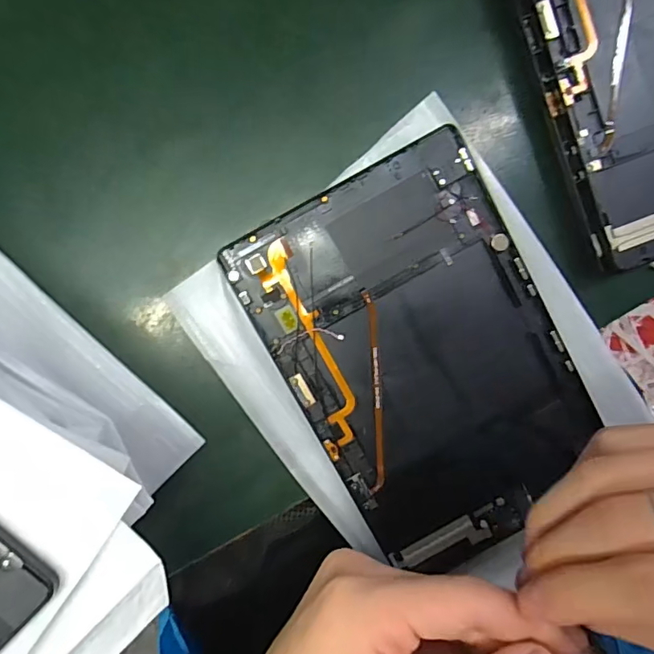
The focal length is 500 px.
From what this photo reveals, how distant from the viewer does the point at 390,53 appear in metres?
0.283

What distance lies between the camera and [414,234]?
0.948 ft

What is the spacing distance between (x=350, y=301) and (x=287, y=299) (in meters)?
0.037

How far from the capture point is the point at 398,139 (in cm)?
28.4

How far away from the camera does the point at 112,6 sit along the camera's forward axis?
10.70 inches

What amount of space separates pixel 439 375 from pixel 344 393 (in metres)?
0.058

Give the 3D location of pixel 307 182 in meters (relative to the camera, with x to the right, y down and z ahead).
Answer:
(-0.012, -0.085, 0.293)

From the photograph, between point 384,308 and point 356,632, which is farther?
point 384,308

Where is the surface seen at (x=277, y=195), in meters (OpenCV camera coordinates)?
(-0.029, -0.077, 0.292)

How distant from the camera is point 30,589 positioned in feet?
0.622

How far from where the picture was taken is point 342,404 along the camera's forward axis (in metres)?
0.297

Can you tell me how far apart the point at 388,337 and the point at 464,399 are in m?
0.059

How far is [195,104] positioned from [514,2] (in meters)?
0.184

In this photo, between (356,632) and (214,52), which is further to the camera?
(214,52)

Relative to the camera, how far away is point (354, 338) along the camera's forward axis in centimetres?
29.4

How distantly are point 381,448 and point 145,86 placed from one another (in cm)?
25.0

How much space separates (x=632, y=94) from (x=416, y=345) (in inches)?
7.15

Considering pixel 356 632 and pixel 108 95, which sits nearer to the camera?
pixel 356 632

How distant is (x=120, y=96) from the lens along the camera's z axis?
0.279 meters

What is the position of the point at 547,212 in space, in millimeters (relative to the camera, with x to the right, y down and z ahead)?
(134, -70, 303)

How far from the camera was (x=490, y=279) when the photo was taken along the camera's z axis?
0.967 feet
